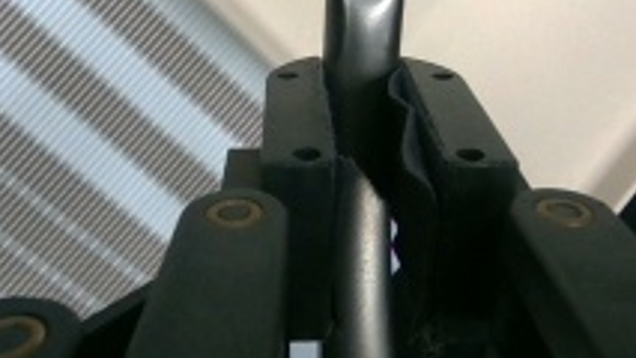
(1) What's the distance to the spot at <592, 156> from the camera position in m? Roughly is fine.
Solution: About 0.21 m.
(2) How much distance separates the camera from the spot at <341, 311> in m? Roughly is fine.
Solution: The depth is 0.10 m.
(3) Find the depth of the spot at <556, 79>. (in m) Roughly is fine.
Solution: Approximately 0.21 m.
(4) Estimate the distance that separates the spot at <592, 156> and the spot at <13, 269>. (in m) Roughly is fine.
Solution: Roughly 0.18 m.
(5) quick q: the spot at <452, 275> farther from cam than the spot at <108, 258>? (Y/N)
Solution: N.
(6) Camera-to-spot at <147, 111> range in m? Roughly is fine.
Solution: I'd estimate 0.17 m.
